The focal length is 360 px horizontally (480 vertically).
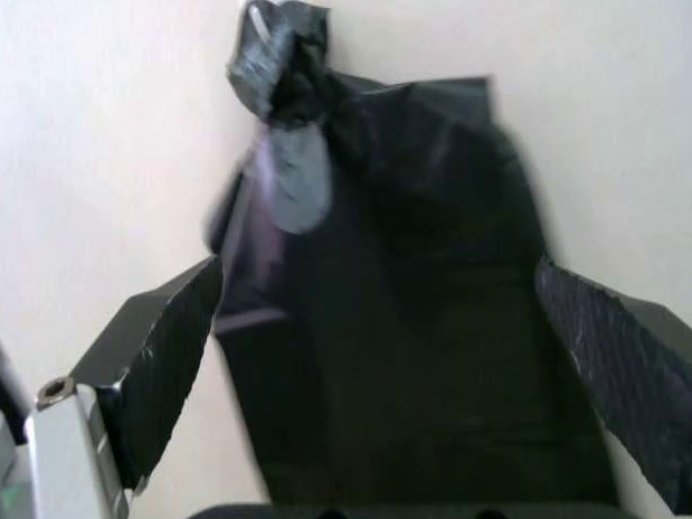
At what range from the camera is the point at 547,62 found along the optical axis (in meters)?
0.24

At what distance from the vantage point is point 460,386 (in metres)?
0.28

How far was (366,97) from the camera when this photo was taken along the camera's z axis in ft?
0.82

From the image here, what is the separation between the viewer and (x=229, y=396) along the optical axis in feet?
1.40

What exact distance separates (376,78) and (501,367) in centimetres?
18.4

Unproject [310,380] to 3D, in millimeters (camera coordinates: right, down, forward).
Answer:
(-32, 82, 326)

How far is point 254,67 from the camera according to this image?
263 millimetres

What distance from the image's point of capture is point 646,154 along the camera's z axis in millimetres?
242

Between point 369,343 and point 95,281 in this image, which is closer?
point 369,343

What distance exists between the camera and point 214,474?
0.48 metres

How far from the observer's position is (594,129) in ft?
0.81

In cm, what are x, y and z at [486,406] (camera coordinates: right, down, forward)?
(10.5, 8.2, 27.2)

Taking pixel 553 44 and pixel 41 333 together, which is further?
pixel 41 333

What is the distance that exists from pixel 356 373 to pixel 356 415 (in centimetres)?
3.2

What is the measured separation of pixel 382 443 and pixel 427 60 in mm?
234

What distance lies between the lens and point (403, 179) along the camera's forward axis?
254 millimetres

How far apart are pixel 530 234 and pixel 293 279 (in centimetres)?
17.8

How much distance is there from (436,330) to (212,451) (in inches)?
13.41

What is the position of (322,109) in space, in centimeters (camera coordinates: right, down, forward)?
(-1.7, -8.2, 26.3)

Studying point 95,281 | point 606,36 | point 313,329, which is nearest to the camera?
point 606,36

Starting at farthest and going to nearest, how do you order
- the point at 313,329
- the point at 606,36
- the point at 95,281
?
1. the point at 95,281
2. the point at 313,329
3. the point at 606,36

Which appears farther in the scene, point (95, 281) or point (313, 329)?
point (95, 281)

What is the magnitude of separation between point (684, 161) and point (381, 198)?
0.641 feet
